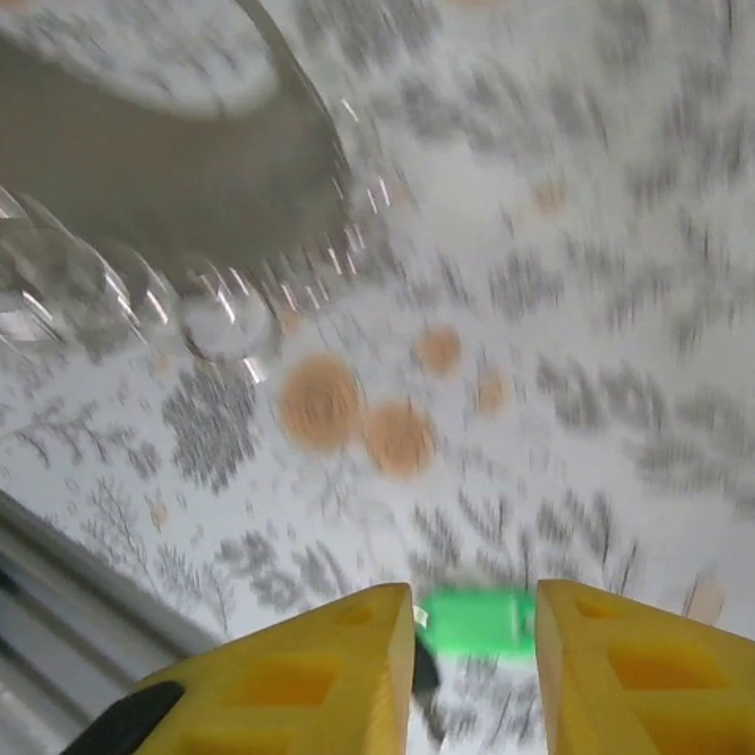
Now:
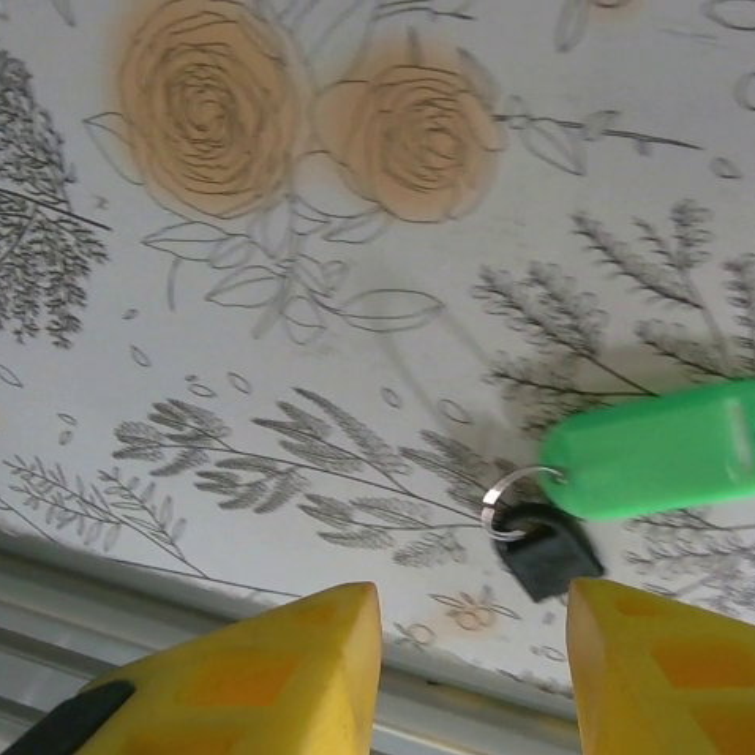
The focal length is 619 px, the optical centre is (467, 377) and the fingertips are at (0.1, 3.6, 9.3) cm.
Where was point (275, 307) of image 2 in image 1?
[320, 498]
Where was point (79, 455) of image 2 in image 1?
[197, 551]
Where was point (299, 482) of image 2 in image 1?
[302, 595]
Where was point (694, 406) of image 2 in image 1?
[494, 600]
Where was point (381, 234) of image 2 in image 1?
[376, 479]
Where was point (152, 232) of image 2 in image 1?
[277, 450]
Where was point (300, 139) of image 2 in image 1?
[354, 428]
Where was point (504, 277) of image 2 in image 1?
[424, 511]
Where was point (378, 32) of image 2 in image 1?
[394, 393]
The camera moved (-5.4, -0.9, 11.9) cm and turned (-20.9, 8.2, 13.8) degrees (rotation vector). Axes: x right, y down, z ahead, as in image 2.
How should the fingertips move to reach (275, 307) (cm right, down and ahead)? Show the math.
Same point in image 1: (320, 498)
Lens distortion: small
With the camera's turn undone = (320, 498) rotated by (20.9, -8.2, -13.8) degrees = (232, 316)
Shift in x = 232 - 275 = -43 px
Pixels from centre = 232 - 467 = -235 px
Depth = (focal length * move right - pixels from centre * move ahead) / shift = (619 * (-5.4) - (-235) * 11.9) / (-43) = (-3342.6 - (-2796.5)) / (-43) = -546.1 / (-43) = 12.7 cm
Right of the camera = (x - centre x) * depth / focal length = (275 - 467) * 12.7 / 619 = -3.9 cm
Down from the camera = (y - centre y) * depth / focal length = (307 - 377) * 12.7 / 619 = -1.4 cm
From the fingertips = (right, down, depth) - fingertips = (-3.9, -1.4, 12.7) - (0.1, 3.6, 9.3) = (-4.0, -5.0, 3.4) cm
Between the fingers? no
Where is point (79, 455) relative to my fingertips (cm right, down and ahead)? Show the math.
Same point in image 1: (197, 551)
Lens distortion: too large to triangulate
Estimated depth ~ 15.0 cm
Right of the camera = (x - centre x) * depth / focal length = (79 - 467) * 15.0 / 619 = -9.4 cm
Down from the camera = (y - centre y) * depth / focal length = (455 - 377) * 15.0 / 619 = 1.9 cm
From the fingertips = (right, down, depth) - fingertips = (-9.4, 1.9, 15.0) - (0.1, 3.6, 9.3) = (-9.5, -1.7, 5.7) cm
Between the fingers? no
